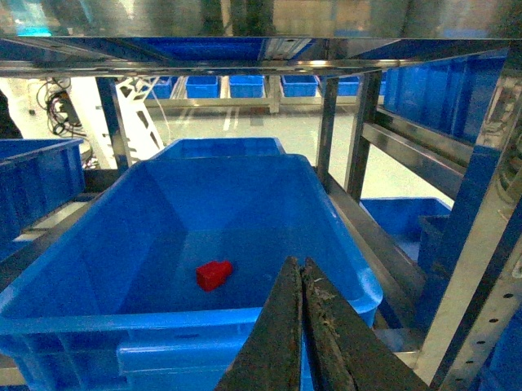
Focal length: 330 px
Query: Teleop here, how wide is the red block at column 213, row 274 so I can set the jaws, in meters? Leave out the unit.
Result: 0.043
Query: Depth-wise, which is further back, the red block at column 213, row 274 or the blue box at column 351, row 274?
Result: red block
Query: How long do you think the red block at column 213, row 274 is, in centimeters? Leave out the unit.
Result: 6.4
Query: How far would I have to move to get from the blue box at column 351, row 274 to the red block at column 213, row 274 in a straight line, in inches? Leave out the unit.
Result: 10.7
